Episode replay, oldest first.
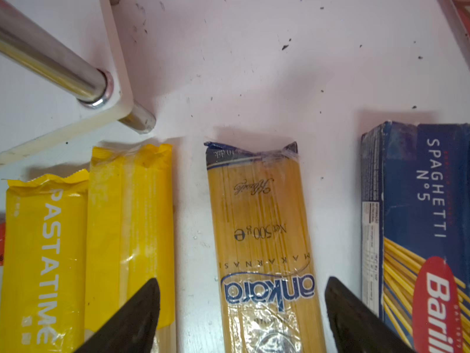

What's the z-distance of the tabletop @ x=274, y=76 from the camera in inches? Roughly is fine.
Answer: 8 inches.
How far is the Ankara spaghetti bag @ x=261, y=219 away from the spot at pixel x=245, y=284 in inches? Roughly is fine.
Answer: Roughly 2 inches in a straight line.
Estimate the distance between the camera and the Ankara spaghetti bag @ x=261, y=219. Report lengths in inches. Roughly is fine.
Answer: I'd estimate 7 inches.
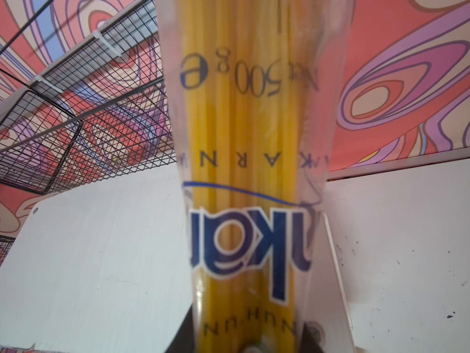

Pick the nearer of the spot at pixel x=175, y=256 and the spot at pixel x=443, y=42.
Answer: Should be the spot at pixel x=175, y=256.
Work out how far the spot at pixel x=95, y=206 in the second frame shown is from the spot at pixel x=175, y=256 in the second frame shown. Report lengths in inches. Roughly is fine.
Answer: It's about 7 inches.
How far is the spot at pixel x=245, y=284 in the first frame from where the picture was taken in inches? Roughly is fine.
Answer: 7 inches.
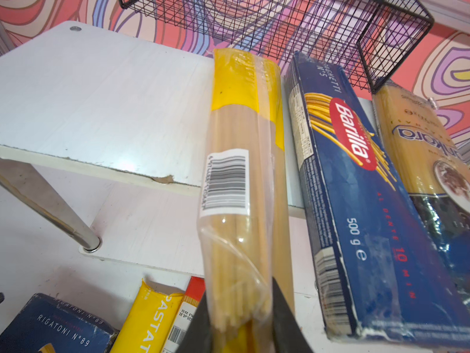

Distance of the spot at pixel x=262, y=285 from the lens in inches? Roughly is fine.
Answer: I'd estimate 3 inches.
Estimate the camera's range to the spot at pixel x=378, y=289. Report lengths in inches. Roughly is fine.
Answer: I'd estimate 4 inches.
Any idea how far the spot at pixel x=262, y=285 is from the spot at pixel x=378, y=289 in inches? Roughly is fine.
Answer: roughly 3 inches
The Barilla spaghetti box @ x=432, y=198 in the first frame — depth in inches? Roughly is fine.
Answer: Somewhere near 6 inches.
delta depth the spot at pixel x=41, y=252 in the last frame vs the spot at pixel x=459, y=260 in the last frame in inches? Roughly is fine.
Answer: Roughly 11 inches farther from the camera.
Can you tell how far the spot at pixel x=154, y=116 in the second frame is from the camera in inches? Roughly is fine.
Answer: That's 17 inches.
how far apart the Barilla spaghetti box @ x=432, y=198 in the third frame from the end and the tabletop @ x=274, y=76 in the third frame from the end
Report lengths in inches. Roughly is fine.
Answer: Estimated: 7 inches.
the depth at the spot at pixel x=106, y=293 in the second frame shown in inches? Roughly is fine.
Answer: Its depth is about 8 inches.
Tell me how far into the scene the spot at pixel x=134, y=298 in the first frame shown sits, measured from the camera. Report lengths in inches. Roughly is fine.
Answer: I'd estimate 3 inches.
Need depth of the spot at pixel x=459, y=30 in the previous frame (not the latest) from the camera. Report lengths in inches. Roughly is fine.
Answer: Estimated at 10 inches.
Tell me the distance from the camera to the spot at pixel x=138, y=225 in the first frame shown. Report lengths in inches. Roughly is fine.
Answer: 7 inches from the camera.
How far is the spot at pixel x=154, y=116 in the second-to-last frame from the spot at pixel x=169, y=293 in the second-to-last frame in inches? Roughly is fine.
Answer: Close to 14 inches.
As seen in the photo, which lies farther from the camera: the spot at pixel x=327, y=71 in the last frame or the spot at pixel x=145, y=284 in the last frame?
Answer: The spot at pixel x=145, y=284 in the last frame, it's more distant.
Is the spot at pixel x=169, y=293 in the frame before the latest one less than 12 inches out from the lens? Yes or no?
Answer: yes
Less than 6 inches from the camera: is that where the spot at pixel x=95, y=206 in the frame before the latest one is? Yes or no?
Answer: no
